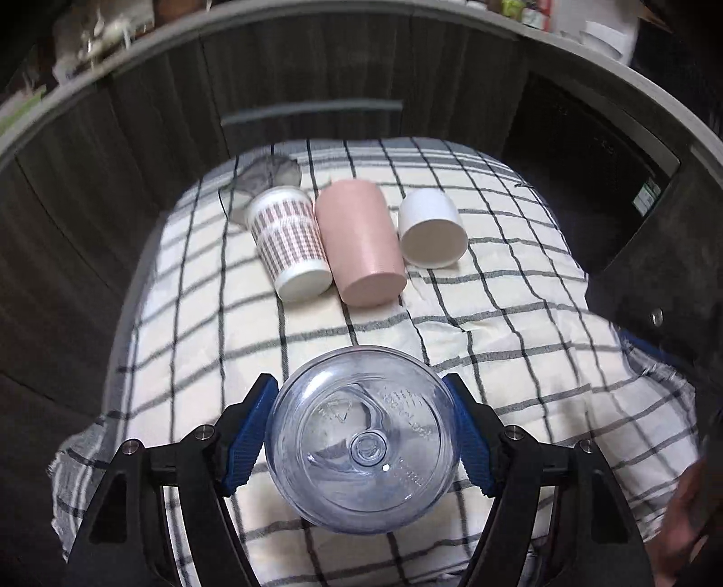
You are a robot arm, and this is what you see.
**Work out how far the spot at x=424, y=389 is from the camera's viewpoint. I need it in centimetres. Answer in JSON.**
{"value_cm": 10}

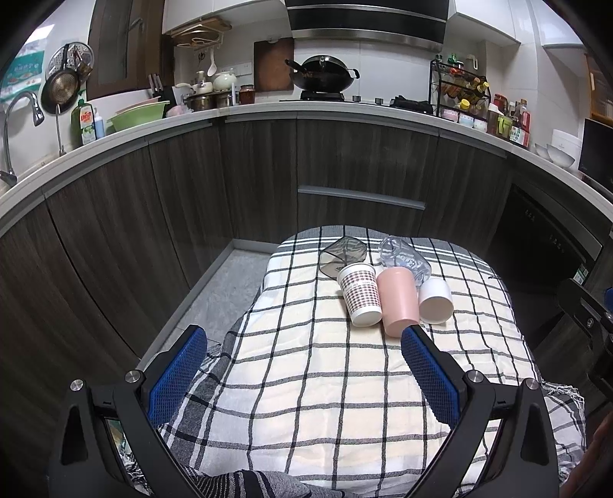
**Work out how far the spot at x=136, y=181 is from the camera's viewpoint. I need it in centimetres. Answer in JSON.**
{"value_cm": 58}

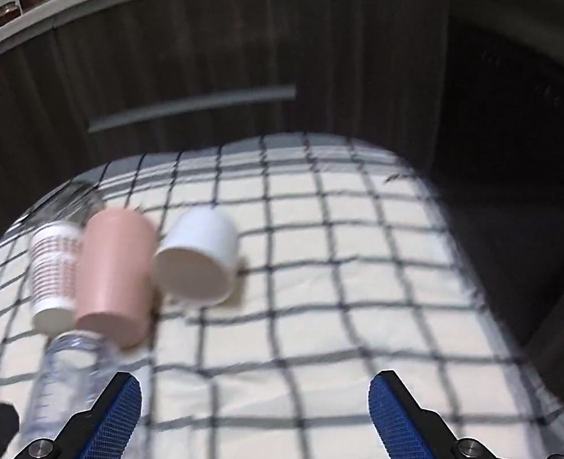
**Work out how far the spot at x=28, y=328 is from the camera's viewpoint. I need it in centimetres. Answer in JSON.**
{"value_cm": 28}

